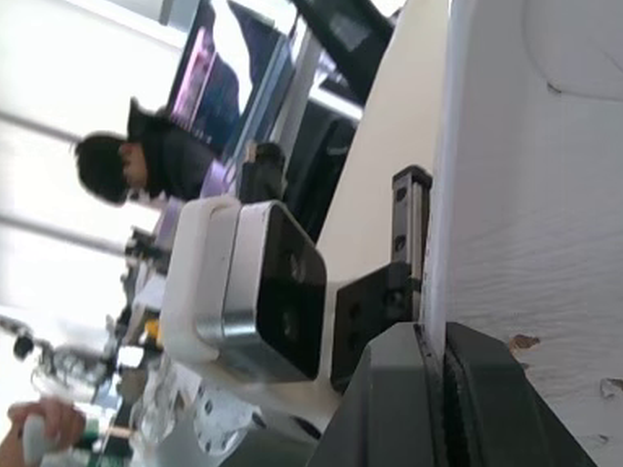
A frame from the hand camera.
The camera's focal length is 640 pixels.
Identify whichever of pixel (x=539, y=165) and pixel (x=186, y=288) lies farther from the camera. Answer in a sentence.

The more distant is pixel (x=186, y=288).

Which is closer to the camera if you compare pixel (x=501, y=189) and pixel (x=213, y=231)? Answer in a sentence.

The nearer one is pixel (x=501, y=189).

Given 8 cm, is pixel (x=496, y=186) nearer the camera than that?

no

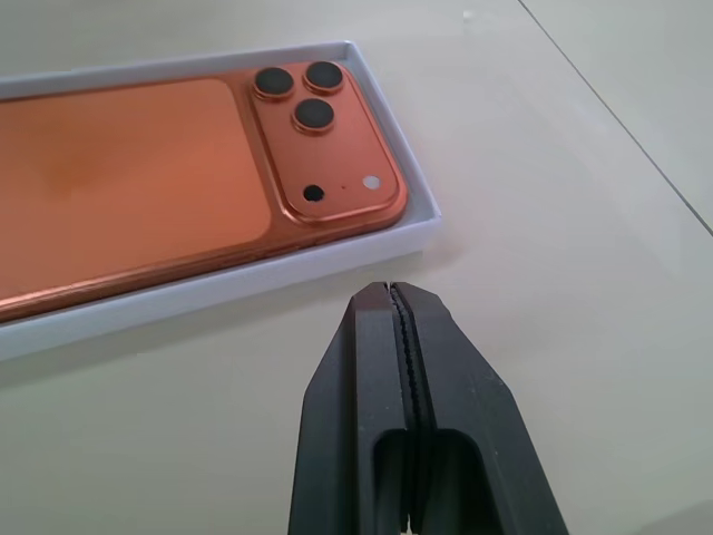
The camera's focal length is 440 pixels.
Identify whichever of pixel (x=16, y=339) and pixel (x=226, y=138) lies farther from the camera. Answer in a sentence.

The more distant is pixel (x=226, y=138).

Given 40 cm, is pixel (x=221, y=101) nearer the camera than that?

yes

